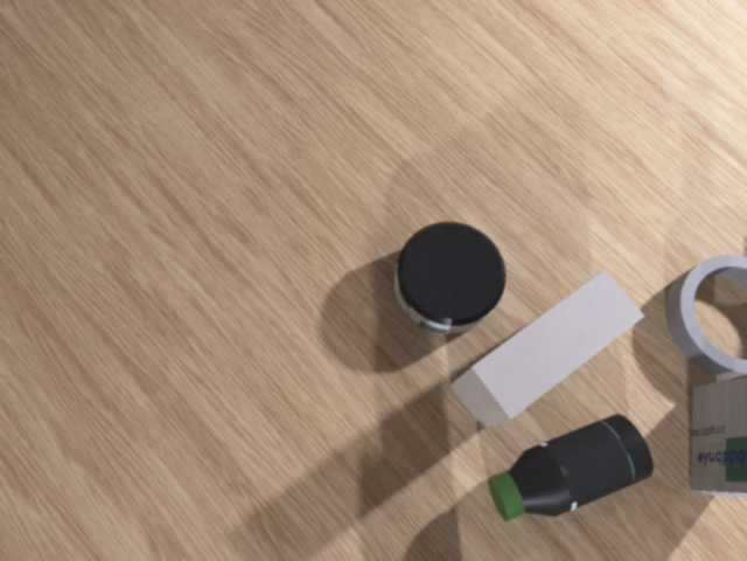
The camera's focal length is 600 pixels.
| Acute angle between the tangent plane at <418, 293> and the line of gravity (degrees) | 89 deg |
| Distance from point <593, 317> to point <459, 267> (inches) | 4 inches |
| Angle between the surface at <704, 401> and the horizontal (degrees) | 90 deg |
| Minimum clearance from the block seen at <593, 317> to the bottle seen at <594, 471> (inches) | 1 inch |
